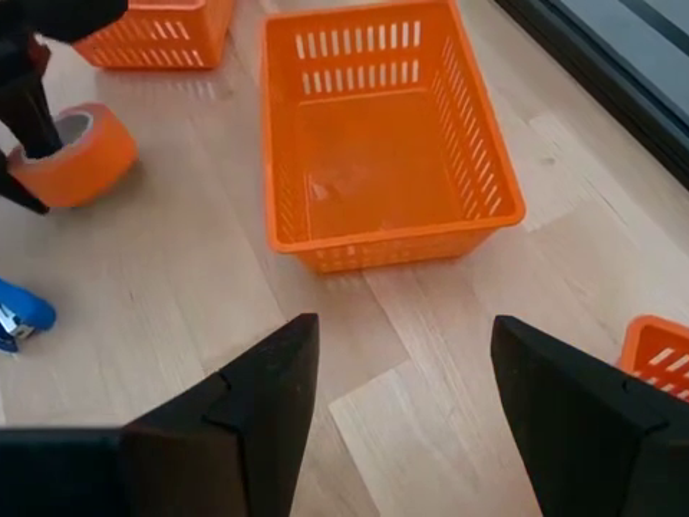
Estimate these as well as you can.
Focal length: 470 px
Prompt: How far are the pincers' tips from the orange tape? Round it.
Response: 0.22 m

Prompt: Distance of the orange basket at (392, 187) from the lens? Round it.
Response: 0.28 m

